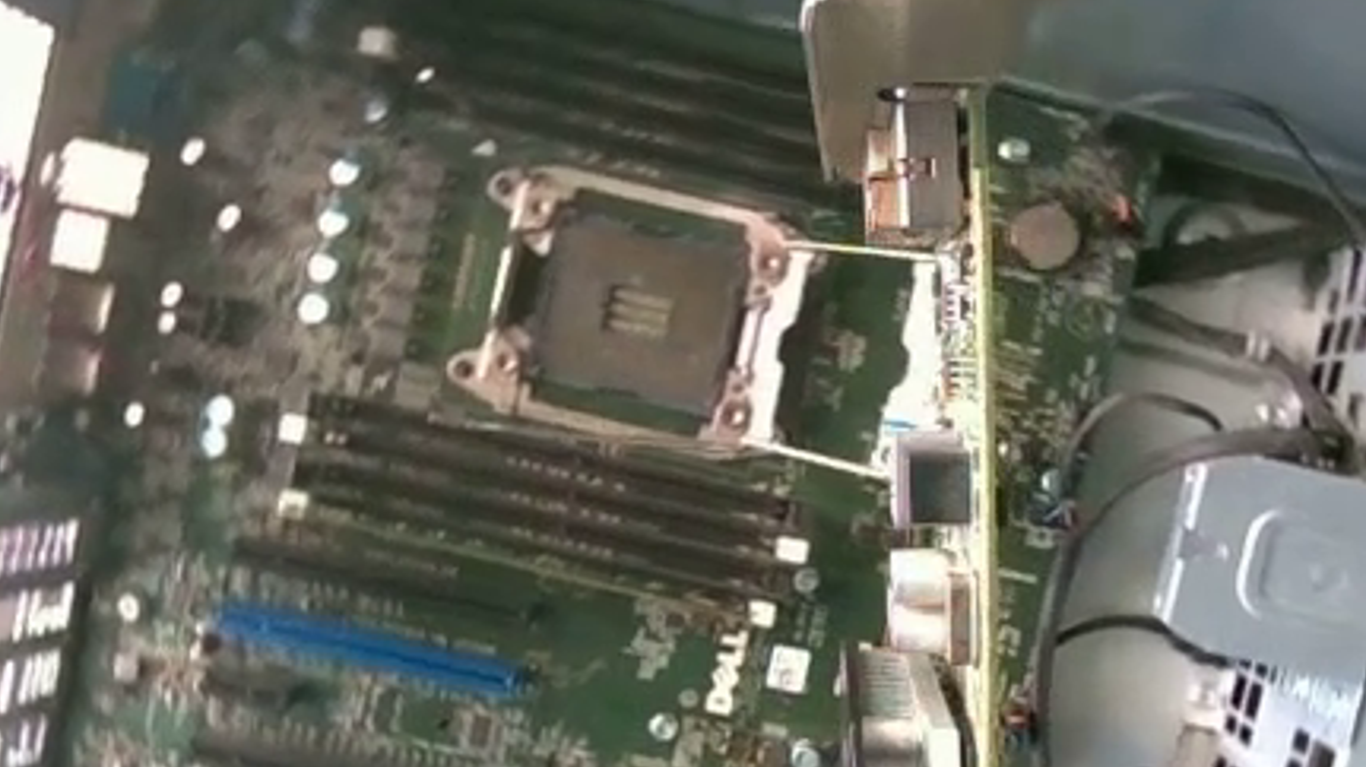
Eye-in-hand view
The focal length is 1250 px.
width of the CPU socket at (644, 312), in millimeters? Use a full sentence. The estimated width of the CPU socket at (644, 312) is 87 mm.
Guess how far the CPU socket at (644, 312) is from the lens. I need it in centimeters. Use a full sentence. The CPU socket at (644, 312) lies at roughly 37.4 cm from the camera.
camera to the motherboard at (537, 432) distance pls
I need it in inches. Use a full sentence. The z-distance from the camera to the motherboard at (537, 432) is 14.7 in.
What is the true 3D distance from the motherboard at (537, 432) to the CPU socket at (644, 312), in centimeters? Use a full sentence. The 3D distance between the motherboard at (537, 432) and the CPU socket at (644, 312) comes to 4.8 cm.
